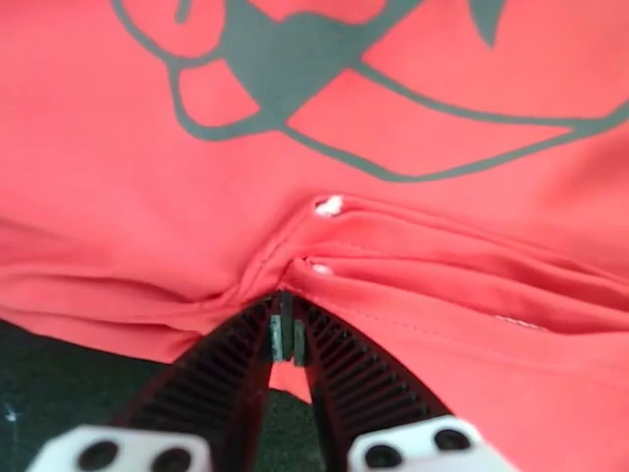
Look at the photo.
From the lens, point <467, 150> is about 11.4 centimetres away.
Taking depth into account, point <386, 115> and point <416, 163> are 1.4 centimetres apart.
The estimated depth of point <611, 233> from the camera is 11.8 centimetres.
From the viewpoint of this photo, point <416, 163> is 11.4 centimetres away.
From where the picture was taken, point <386, 115> is about 11.1 centimetres away.
The range from the camera to point <289, 276> is 12.1 centimetres.
The distance of point <467, 150> from point <289, 276> is about 5.7 centimetres.
